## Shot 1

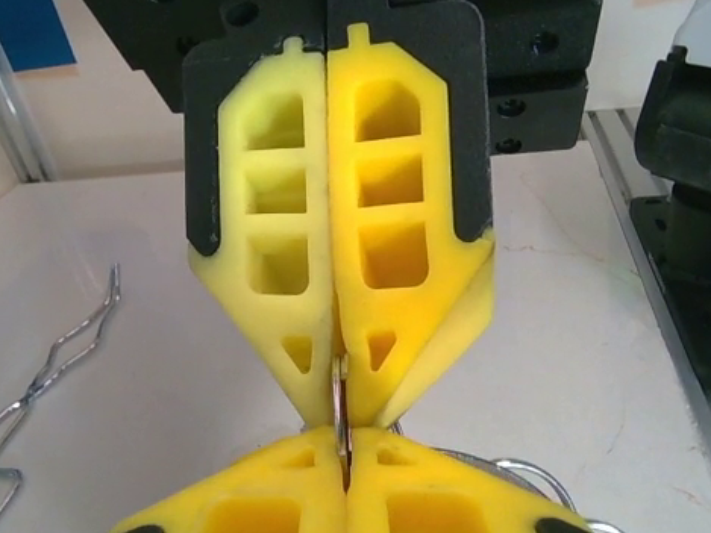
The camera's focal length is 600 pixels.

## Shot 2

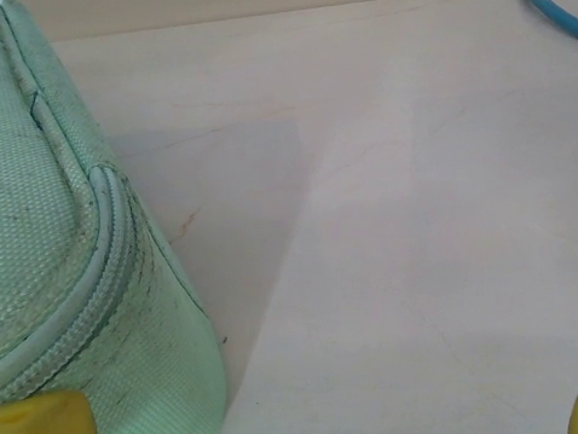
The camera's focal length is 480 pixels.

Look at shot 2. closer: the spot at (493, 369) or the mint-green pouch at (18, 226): mint-green pouch at (18, 226)
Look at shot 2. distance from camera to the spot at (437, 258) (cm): 19.1
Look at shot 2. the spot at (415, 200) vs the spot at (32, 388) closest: spot at (32, 388)
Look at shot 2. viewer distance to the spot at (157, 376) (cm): 11.7
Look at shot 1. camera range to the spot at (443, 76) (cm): 9.3
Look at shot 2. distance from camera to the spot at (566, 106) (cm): 24.5
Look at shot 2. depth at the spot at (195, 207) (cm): 23.7
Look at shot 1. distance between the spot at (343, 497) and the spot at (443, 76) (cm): 6.3
